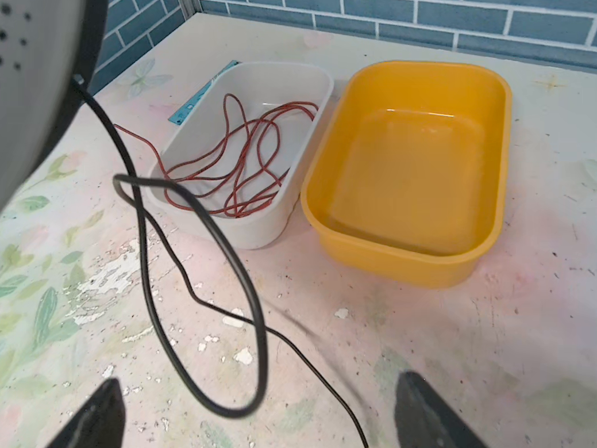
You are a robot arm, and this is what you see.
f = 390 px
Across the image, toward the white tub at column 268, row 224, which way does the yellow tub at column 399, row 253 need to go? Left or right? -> left
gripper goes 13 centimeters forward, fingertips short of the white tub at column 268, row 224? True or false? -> True
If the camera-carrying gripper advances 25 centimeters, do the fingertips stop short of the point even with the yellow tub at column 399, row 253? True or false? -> False
